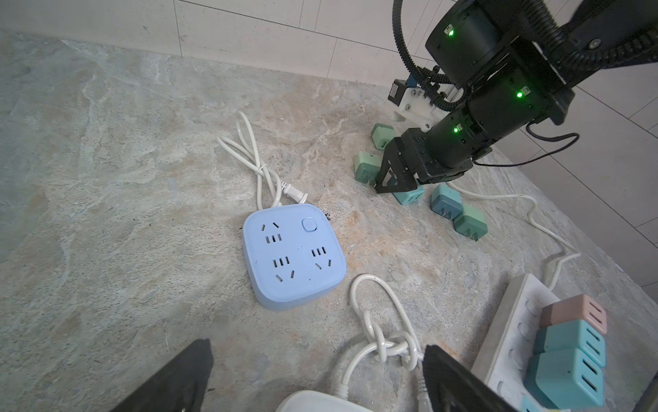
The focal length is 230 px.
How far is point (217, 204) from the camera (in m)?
0.277
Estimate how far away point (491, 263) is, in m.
0.359
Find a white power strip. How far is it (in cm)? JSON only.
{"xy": [506, 351], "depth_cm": 24.3}
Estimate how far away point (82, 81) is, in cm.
32.7
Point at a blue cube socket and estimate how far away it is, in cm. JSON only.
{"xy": [446, 198], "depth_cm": 37.5}
